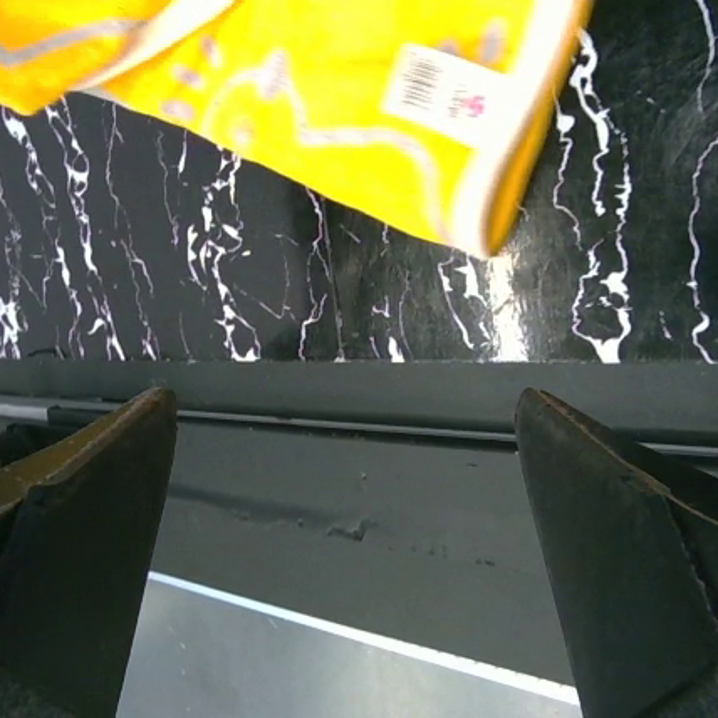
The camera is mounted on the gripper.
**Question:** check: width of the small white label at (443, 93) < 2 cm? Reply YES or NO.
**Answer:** NO

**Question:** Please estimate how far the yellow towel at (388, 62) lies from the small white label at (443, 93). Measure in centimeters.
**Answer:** 3.2

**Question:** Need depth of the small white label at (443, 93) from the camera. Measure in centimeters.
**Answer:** 27.8

